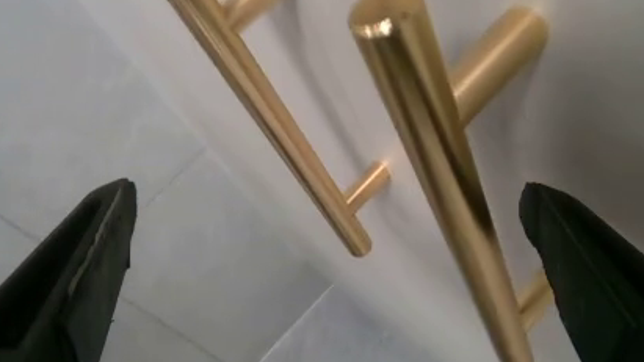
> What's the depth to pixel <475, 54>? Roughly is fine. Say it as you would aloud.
Four inches.
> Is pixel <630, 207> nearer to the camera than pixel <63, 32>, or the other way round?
Pixel <630, 207>.
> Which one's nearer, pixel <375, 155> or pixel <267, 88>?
Pixel <267, 88>.
